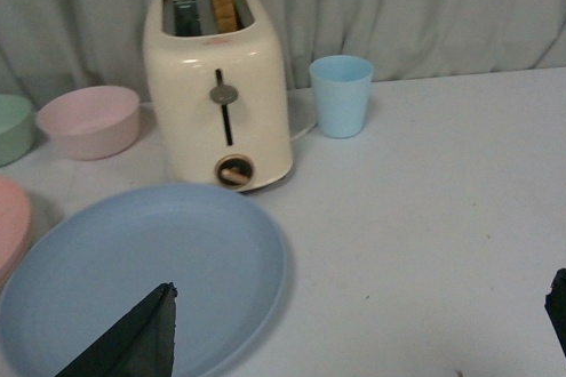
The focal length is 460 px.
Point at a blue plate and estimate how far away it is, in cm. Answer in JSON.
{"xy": [205, 240], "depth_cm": 43.7}
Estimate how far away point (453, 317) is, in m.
0.372
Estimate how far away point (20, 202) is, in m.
0.443
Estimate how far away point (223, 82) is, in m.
0.399
